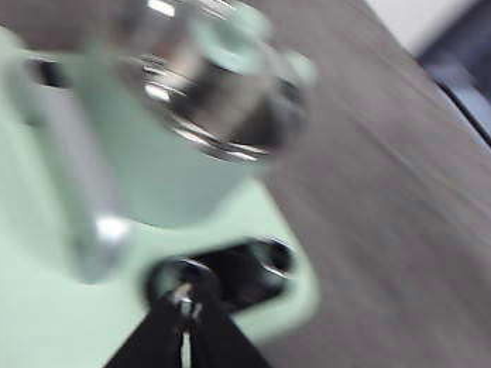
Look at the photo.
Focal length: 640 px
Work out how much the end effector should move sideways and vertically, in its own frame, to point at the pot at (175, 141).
Left: 0.3 in / down: 2.0 in
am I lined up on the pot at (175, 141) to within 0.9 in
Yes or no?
No
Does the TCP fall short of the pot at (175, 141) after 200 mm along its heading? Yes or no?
Yes
